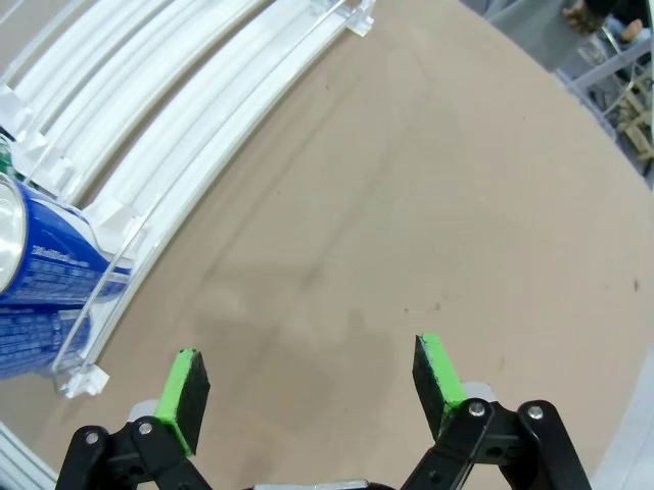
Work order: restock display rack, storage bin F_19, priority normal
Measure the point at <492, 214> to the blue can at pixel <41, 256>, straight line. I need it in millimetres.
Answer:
310 millimetres
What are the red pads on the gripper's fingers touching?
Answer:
The pads are bright green, not red, and they aren't touching anything.
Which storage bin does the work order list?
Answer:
F_19
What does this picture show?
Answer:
A robot gripper with two black fingers is held over a plain tan surface, beside a white slatted rack holding blue cans.
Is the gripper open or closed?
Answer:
Open
